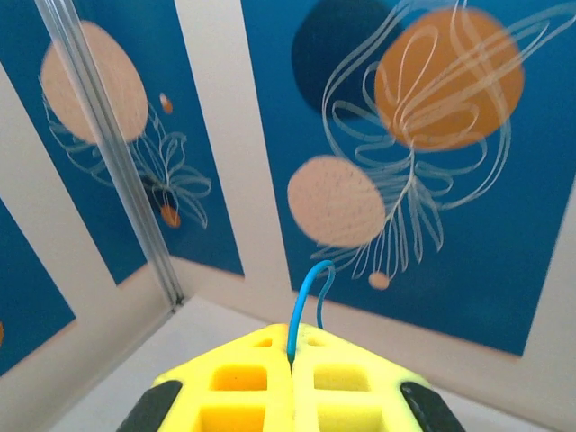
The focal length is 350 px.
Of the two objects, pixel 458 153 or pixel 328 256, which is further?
pixel 328 256

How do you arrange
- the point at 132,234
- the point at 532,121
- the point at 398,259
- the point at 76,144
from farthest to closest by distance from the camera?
the point at 132,234, the point at 76,144, the point at 398,259, the point at 532,121

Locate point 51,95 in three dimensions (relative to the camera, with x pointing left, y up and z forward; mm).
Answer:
(449, 230, 670)

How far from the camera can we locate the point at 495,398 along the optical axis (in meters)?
0.61

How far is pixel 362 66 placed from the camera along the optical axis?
44.8cm

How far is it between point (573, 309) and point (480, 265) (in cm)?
12.3

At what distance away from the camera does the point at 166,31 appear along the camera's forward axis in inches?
22.67

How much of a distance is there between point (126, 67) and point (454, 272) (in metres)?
0.68

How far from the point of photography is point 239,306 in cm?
89.1

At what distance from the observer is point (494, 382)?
1.962 feet

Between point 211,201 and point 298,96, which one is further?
point 211,201

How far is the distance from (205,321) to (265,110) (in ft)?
1.88

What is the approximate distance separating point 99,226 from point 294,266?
45.3 cm

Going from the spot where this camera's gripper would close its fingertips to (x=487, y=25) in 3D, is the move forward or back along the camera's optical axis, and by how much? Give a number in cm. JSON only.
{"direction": "forward", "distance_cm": 27.0}

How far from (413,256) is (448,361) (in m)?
0.23

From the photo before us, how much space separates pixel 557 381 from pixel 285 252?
481 mm

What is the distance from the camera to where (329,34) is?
44.9 centimetres

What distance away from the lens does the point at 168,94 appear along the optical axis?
2.105ft

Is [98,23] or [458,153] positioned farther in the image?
[98,23]

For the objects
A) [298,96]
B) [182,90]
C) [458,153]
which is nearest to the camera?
[458,153]

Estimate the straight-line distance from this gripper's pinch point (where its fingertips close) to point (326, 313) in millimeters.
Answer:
667

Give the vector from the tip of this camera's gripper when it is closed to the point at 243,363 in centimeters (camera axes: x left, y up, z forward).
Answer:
(1.0, 0.4, -2.3)

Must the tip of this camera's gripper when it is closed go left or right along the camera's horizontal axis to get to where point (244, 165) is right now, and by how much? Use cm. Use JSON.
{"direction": "left", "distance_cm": 7.7}

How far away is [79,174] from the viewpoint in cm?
73.7

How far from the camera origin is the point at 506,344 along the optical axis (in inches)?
21.62

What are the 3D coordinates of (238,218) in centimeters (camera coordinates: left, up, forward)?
(9.8, -0.4, 72.1)

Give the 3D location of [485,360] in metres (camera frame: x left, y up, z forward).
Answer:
(-0.333, -0.241, 0.585)
